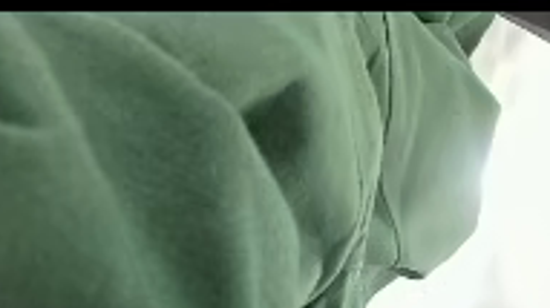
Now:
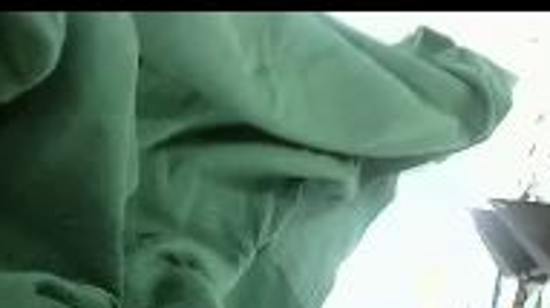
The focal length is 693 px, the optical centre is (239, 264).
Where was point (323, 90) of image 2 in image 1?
out of view
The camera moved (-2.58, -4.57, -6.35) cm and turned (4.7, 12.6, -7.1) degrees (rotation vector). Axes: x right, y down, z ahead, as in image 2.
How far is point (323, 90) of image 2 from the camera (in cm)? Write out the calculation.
In image 1: out of view, so can't triangulate
Depth by eye ≈ 35.4 cm
